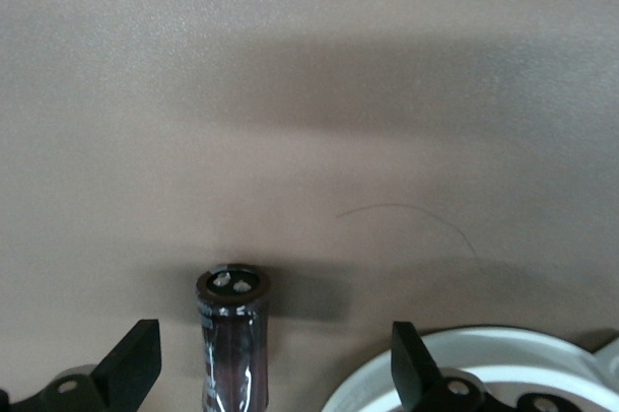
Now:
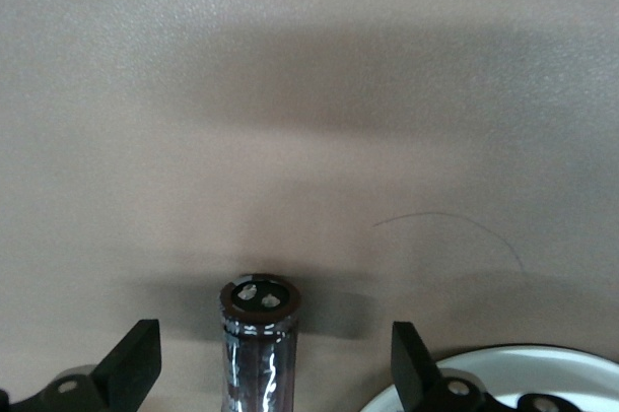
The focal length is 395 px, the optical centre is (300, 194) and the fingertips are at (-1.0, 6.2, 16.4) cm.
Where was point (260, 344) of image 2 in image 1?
[233, 325]
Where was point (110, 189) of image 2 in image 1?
[99, 188]
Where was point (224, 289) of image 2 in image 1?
[201, 277]
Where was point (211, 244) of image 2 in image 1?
[191, 236]
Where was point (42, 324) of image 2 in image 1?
[38, 314]
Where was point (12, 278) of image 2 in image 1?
[11, 272]
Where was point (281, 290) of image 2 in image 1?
[252, 277]
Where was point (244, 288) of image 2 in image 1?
[218, 276]
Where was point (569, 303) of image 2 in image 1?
[520, 286]
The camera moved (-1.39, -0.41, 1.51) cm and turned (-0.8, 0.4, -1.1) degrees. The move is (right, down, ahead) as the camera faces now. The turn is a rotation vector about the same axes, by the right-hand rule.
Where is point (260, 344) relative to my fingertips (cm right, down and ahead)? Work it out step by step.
In image 1: (233, 325)
Lens distortion: small
Without the rotation = (233, 325) rotated by (0.8, -0.4, 1.1) degrees = (228, 318)
Parallax in x = 228 - 260 = -32 px
Pixels from centre = 228 - 300 = -72 px
Depth = (focal length × move right - pixels from centre × move ahead) / parallax = (395 × (-1.39) - (-72) × 1.51) / (-32) = (-549.05 - (-108.72)) / (-32) = -440.33 / (-32) = 13.8 cm
Right of the camera = (x - centre x) × depth / focal length = (260 - 300) × 13.8 / 395 = -1.4 cm
Down from the camera = (y - centre y) × depth / focal length = (344 - 194) × 13.8 / 395 = 5.2 cm
From the fingertips = (right, down, depth) - fingertips = (-1.4, 5.2, 13.8) - (-1.0, 6.2, 16.4) = (-0.4, -1.0, -2.6) cm
Between the fingers? maybe
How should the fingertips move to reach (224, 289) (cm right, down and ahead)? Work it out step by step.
In image 1: (201, 277)
Lens distortion: small
Without the rotation = (201, 277) rotated by (0.8, -0.4, 1.1) degrees = (197, 269)
Parallax in x = 197 - 224 = -27 px
Pixels from centre = 197 - 300 = -103 px
Depth = (focal length × move right - pixels from centre × move ahead) / parallax = (395 × (-1.39) - (-103) × 1.51) / (-27) = (-549.05 - (-155.53)) / (-27) = -393.52 / (-27) = 14.6 cm
Right of the camera = (x - centre x) × depth / focal length = (224 - 300) × 14.6 / 395 = -2.8 cm
Down from the camera = (y - centre y) × depth / focal length = (289 - 194) × 14.6 / 395 = 3.5 cm
From the fingertips = (right, down, depth) - fingertips = (-2.8, 3.5, 14.6) - (-1.0, 6.2, 16.4) = (-1.8, -2.7, -1.8) cm
Between the fingers? no
